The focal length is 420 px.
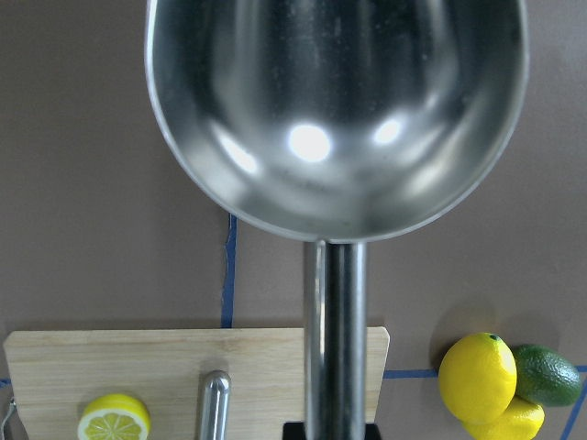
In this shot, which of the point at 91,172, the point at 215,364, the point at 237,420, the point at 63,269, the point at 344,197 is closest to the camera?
the point at 344,197

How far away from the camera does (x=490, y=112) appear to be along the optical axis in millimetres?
134

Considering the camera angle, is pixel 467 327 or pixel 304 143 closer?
pixel 304 143

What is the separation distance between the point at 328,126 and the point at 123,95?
0.208 metres

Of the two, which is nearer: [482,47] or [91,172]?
[482,47]

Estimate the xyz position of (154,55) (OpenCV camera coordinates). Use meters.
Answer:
(-0.040, -0.047, 0.122)

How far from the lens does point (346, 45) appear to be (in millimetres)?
148

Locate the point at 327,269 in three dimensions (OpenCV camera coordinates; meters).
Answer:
(0.009, 0.014, 0.113)

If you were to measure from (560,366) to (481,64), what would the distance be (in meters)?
0.376

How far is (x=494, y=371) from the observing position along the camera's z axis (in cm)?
37.4

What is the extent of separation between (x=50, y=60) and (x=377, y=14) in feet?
0.785

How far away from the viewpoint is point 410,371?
0.429 m

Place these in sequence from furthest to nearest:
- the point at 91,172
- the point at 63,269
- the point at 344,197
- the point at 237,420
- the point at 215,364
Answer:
1. the point at 237,420
2. the point at 215,364
3. the point at 63,269
4. the point at 91,172
5. the point at 344,197

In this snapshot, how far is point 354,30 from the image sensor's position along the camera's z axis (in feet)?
0.483

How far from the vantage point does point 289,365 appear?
387 millimetres

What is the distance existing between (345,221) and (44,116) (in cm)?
26.7

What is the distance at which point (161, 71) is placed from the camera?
4.87 inches

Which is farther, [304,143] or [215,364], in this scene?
[215,364]

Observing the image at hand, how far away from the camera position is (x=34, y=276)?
341 millimetres

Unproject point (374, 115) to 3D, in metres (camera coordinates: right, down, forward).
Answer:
(0.028, -0.036, 0.148)

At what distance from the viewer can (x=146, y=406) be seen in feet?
1.257

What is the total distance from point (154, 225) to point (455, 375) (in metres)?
0.302

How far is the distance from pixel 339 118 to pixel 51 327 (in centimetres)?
33.3
